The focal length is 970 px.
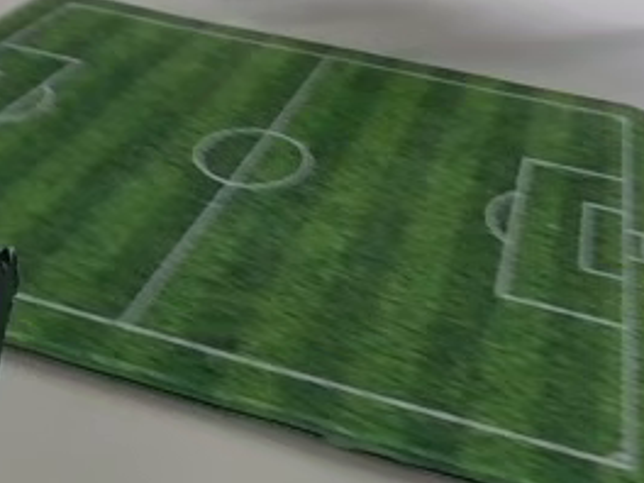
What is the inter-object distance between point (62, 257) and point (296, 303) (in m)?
0.056

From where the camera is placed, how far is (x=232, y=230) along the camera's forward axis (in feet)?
0.779

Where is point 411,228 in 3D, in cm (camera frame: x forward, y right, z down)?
(24.8, 2.3, -0.3)

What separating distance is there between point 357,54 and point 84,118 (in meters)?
0.109

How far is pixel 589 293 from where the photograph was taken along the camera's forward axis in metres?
0.232

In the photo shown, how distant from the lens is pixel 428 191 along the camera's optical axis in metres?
0.266

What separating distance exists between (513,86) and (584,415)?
16.8cm

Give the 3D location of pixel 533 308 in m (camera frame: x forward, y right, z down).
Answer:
(0.224, 0.048, 0.015)

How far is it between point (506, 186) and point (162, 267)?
0.106 m

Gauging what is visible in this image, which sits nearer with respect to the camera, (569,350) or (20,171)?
(569,350)

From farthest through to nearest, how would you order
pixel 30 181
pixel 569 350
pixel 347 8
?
pixel 347 8 → pixel 30 181 → pixel 569 350

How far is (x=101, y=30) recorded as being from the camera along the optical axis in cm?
34.1

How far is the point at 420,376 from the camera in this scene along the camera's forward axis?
198mm

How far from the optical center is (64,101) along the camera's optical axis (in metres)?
0.290

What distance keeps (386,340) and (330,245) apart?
0.038 m

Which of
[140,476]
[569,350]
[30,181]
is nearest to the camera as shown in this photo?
[140,476]

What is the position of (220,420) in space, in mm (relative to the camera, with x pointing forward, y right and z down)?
(184, -19, 34)

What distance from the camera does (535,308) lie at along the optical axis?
0.734ft

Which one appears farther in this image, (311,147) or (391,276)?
(311,147)

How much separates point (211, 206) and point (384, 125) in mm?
75

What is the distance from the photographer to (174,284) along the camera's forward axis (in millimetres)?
216

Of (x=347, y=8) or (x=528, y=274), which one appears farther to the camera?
(x=347, y=8)

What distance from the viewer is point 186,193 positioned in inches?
9.85
